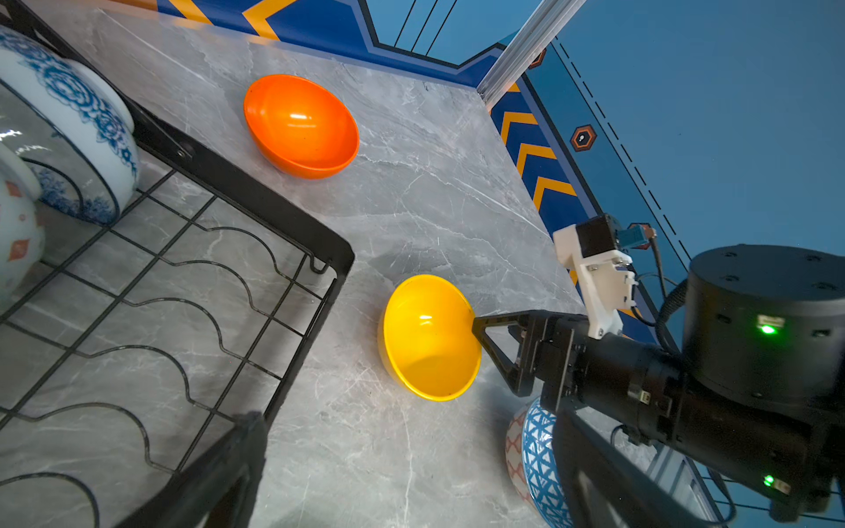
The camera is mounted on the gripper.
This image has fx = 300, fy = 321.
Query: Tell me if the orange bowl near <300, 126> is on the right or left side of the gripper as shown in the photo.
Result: Left
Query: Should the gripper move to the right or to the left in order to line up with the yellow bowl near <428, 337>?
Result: Right
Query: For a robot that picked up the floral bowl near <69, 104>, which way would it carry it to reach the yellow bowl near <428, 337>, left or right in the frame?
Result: Right
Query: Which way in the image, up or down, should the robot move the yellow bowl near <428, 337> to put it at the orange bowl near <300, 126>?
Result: Up
